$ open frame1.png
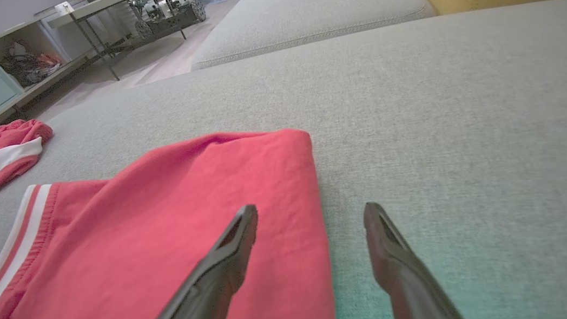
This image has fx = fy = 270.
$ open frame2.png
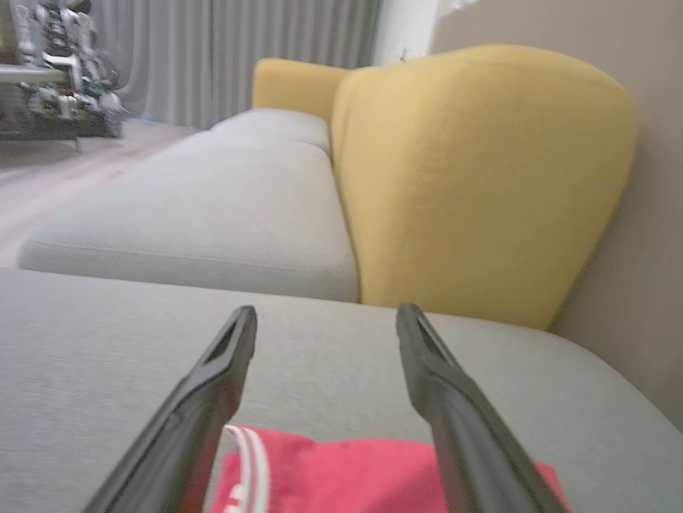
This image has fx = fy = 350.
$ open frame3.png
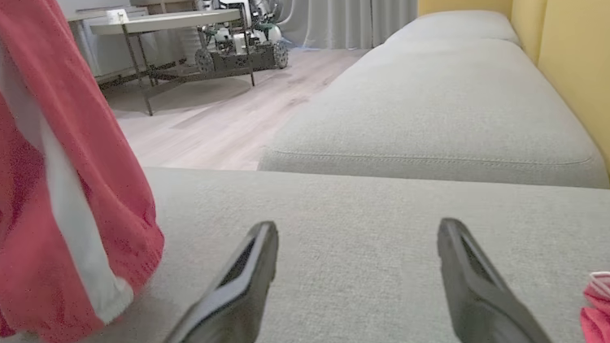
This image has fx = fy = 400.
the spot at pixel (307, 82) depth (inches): 105.9
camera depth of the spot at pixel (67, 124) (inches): 8.3
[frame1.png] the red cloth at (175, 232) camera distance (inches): 5.5
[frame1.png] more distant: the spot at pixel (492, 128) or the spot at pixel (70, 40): spot at pixel (70, 40)
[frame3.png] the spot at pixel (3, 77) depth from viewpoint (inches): 7.8
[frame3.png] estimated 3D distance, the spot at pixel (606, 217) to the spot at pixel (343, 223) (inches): 9.0
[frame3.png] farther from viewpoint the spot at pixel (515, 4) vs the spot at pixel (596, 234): spot at pixel (515, 4)
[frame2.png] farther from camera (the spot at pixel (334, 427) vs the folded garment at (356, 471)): spot at pixel (334, 427)
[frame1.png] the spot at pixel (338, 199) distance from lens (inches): 6.3
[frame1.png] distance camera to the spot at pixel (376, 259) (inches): 3.2
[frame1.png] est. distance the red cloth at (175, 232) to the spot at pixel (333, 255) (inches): 3.3
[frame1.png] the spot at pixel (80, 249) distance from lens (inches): 6.0
